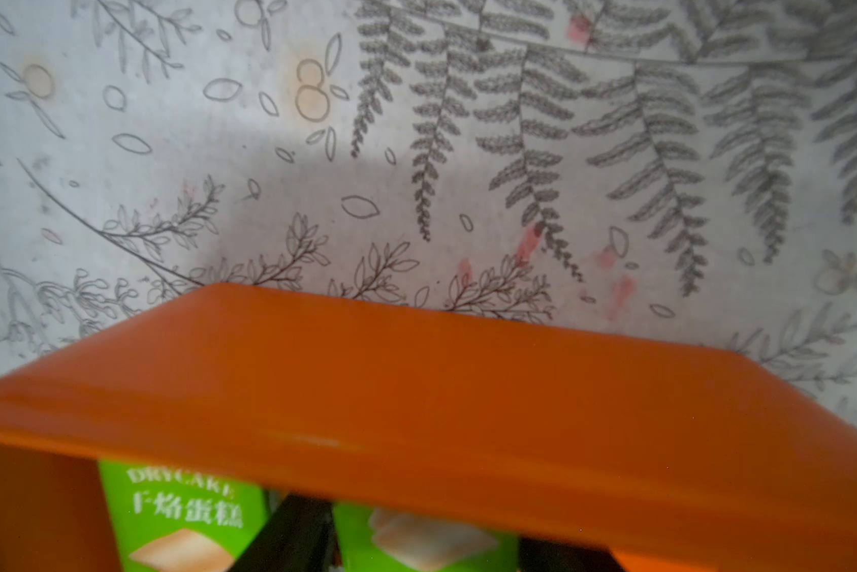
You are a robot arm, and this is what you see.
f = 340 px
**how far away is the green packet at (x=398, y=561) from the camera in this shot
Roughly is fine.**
Approximately 7 cm

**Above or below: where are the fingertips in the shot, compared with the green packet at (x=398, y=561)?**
Above

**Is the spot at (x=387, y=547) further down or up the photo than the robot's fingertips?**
Down

